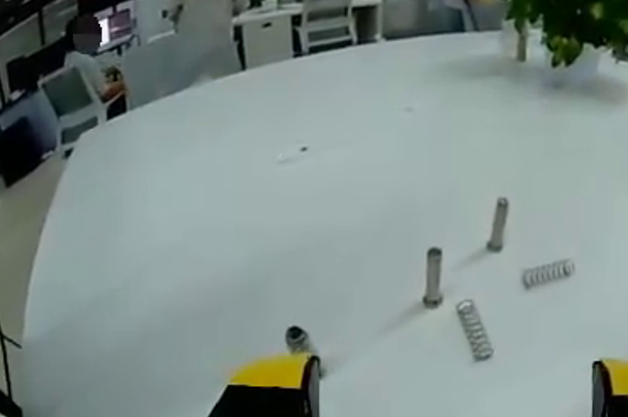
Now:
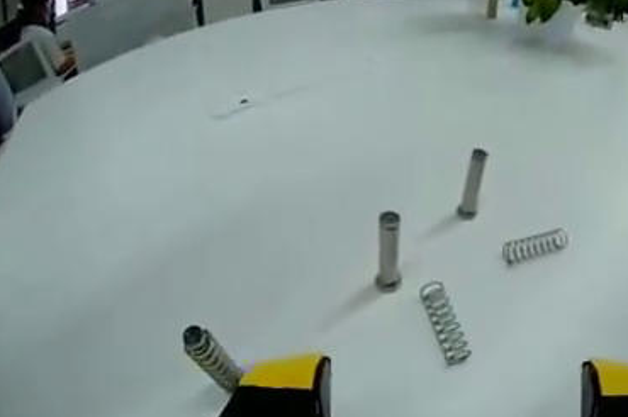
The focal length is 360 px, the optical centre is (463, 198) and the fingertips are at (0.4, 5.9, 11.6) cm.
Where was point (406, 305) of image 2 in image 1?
[446, 318]
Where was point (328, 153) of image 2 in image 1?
[378, 197]
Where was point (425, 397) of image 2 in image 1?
[458, 397]
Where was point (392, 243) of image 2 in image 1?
[437, 271]
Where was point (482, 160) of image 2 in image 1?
[506, 206]
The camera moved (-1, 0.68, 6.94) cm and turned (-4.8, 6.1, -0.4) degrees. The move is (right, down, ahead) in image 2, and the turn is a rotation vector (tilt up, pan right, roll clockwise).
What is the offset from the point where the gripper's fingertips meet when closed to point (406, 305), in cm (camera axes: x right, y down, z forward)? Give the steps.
Same point in image 1: (446, 318)
Lens distortion: too large to triangulate
Depth ≈ 21.3 cm
Right of the camera ≈ -3.5 cm
Down from the camera ≈ 6.6 cm
From the fingertips = (right, down, depth) - fingertips = (-3.5, 6.6, 21.3) - (0.4, 5.9, 11.6) = (-3.9, 0.7, 9.7) cm
Between the fingers? no
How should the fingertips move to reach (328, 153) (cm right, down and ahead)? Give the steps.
Same point in image 1: (378, 197)
Lens distortion: too large to triangulate
Depth ≈ 32.3 cm
Right of the camera ≈ -12.8 cm
Down from the camera ≈ -4.3 cm
From the fingertips = (right, down, depth) - fingertips = (-12.8, -4.3, 32.3) - (0.4, 5.9, 11.6) = (-13.2, -10.2, 20.7) cm
Between the fingers? no
